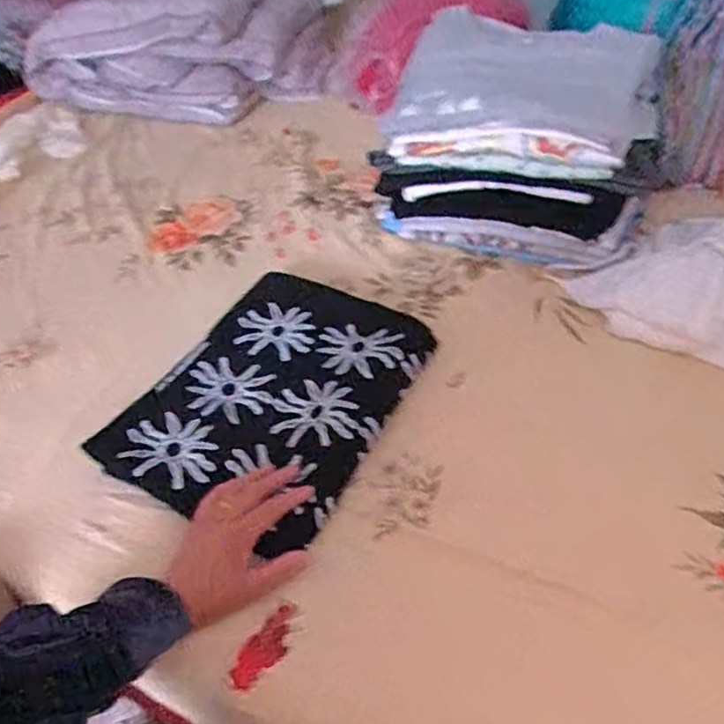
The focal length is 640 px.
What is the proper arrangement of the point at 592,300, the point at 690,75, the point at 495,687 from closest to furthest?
the point at 495,687
the point at 592,300
the point at 690,75

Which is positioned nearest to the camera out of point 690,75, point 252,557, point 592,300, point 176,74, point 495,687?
point 495,687

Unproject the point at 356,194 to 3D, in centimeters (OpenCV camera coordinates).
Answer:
(-1.0, -27.7, 105.7)

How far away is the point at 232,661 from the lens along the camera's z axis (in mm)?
500

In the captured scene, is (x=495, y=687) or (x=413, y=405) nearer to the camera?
(x=495, y=687)

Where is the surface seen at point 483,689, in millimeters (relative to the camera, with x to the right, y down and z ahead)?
(89, 240, 477)

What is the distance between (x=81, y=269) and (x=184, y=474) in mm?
448

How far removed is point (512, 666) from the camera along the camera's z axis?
1.592 ft

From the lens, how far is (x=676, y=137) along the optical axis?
95.0 cm

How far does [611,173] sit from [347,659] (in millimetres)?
583

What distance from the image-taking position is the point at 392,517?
0.575m

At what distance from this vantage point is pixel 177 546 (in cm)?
56.0

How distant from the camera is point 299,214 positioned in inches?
39.05

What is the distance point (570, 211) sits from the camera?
2.612 feet

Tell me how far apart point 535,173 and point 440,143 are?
0.407 feet

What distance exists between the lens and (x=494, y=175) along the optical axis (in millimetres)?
798

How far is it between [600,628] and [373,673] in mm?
177

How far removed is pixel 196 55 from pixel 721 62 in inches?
35.38

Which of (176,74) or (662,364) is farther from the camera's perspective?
(176,74)

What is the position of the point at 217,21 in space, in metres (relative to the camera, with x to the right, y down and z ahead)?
(-0.283, -0.665, 1.241)

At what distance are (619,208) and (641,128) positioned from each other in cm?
11.1

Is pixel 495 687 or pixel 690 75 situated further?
pixel 690 75

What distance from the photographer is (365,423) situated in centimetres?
62.9
